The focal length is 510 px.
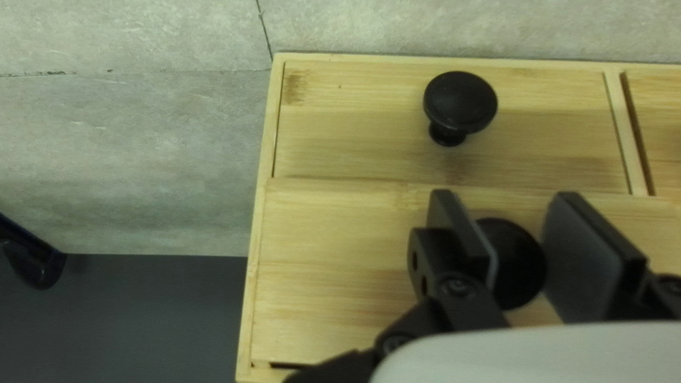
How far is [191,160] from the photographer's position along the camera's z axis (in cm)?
36.8

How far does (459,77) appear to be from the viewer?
22.7cm

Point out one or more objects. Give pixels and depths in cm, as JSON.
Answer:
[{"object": "round black knob", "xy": [514, 262], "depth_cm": 16.7}]

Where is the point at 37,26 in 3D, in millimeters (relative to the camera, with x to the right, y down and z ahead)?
(-155, -84, 252)

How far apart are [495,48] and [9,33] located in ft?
0.820

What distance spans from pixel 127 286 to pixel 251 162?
0.329 meters

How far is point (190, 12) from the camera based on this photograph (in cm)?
24.2

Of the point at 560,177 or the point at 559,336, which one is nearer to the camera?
the point at 559,336

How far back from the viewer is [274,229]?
0.197 meters

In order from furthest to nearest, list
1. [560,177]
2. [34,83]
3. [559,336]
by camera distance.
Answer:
[34,83] → [560,177] → [559,336]

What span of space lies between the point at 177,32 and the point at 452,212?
0.592 ft

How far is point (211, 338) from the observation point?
1.863 ft

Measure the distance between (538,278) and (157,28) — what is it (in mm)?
208

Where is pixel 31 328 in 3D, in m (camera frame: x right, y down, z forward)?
(-0.372, 0.166, 0.580)

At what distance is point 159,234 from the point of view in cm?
50.4

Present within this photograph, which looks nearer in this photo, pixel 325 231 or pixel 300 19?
pixel 325 231

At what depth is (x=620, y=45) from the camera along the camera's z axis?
25.8 cm

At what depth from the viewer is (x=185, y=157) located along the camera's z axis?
1.196 ft
